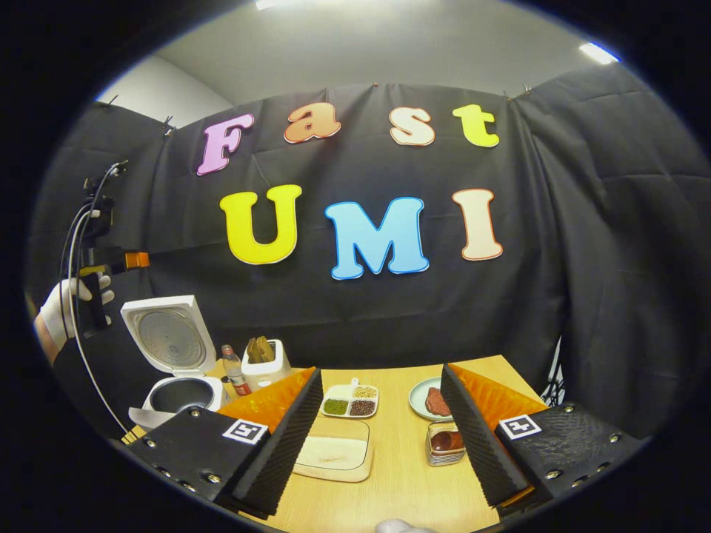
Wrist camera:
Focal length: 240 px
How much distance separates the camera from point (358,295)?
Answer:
85.0 cm
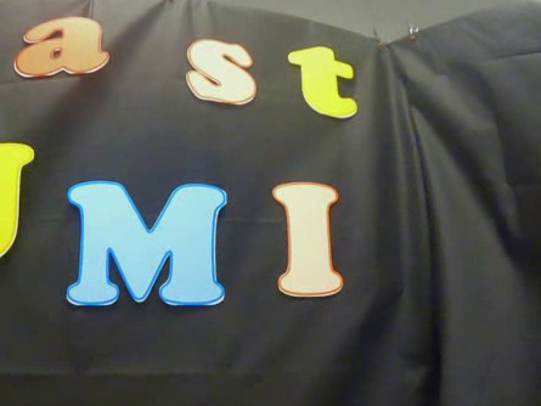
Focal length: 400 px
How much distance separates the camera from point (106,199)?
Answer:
80.1 cm
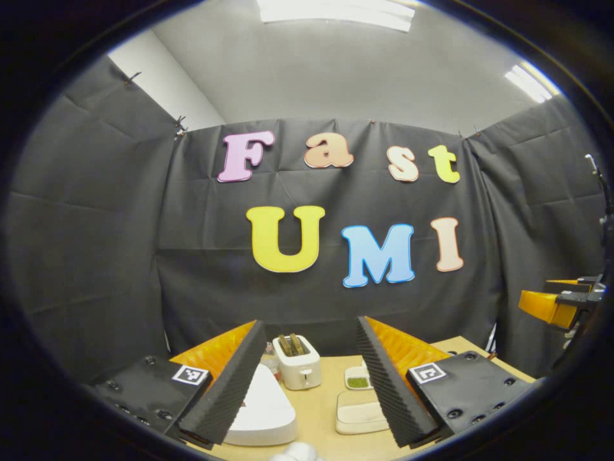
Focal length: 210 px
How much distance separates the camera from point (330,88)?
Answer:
186.4 cm
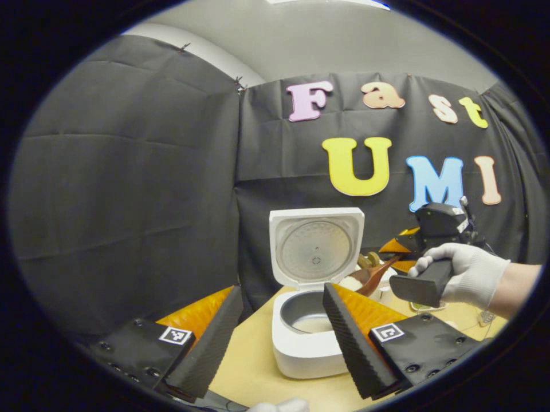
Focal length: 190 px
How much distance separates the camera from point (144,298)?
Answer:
52.1 cm
